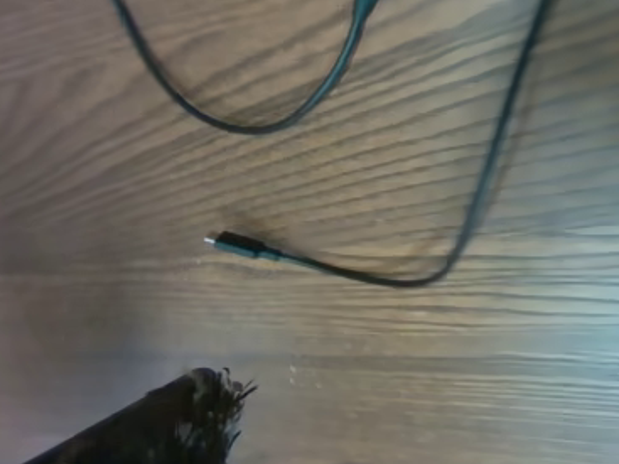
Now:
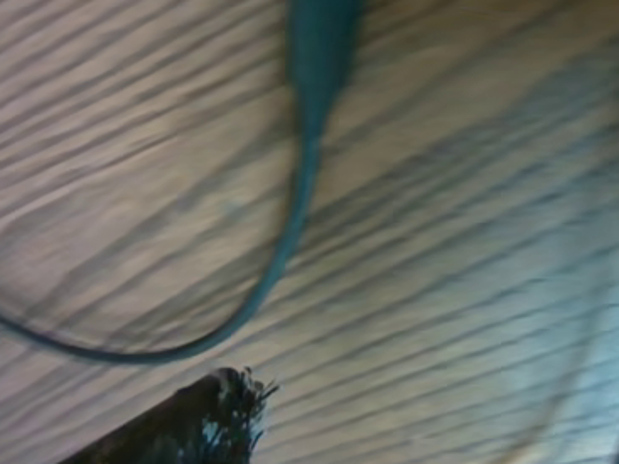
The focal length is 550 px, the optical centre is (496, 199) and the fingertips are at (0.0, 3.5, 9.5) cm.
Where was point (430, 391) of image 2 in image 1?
[392, 189]
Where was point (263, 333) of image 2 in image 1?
[307, 133]
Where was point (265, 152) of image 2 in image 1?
[333, 25]
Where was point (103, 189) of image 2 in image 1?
[244, 29]
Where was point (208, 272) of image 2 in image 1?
[286, 89]
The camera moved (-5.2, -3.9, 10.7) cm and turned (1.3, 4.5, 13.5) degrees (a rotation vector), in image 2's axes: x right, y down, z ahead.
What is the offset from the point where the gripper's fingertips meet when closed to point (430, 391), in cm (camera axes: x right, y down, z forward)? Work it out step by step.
Match in image 1: (392, 189)
Lens distortion: small
Corrected for the turn = (392, 189) rotated by (-1.3, -4.5, -13.5) degrees = (349, 231)
Parallax in y = 231 - 391 = -160 px
Pixels from centre = 231 - 199 = 32 px
Depth = (focal length * move down - pixels from centre * move ahead) / parallax = (550 * (-3.9) - 32 * 10.7) / (-160) = (-2145 - 342.4) / (-160) = -2487.4 / (-160) = 15.5 cm
Right of the camera = (x - centre x) * depth / focal length = (430 - 496) * 15.5 / 550 = -1.9 cm
Down from the camera = (y - centre y) * depth / focal length = (391 - 199) * 15.5 / 550 = 5.4 cm
From the fingertips = (right, down, depth) - fingertips = (-1.9, 5.4, 15.5) - (0.0, 3.5, 9.5) = (-1.9, 1.9, 6.0) cm
Between the fingers? no
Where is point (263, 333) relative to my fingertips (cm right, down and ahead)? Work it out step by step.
Match in image 1: (307, 133)
Lens distortion: small
Corrected for the turn = (307, 133) rotated by (-1.3, -4.5, -13.5) degrees = (249, 196)
Parallax in y = 196 - 333 = -137 px
Pixels from centre = 196 - 199 = -3 px
Depth = (focal length * move down - pixels from centre * move ahead) / parallax = (550 * (-3.9) - (-3) * 10.7) / (-137) = (-2145 - (-32.1)) / (-137) = -2112.9 / (-137) = 15.4 cm
Right of the camera = (x - centre x) * depth / focal length = (263 - 496) * 15.4 / 550 = -6.5 cm
Down from the camera = (y - centre y) * depth / focal length = (333 - 199) * 15.4 / 550 = 3.8 cm
From the fingertips = (right, down, depth) - fingertips = (-6.5, 3.8, 15.4) - (0.0, 3.5, 9.5) = (-6.5, 0.3, 5.9) cm
Between the fingers? no
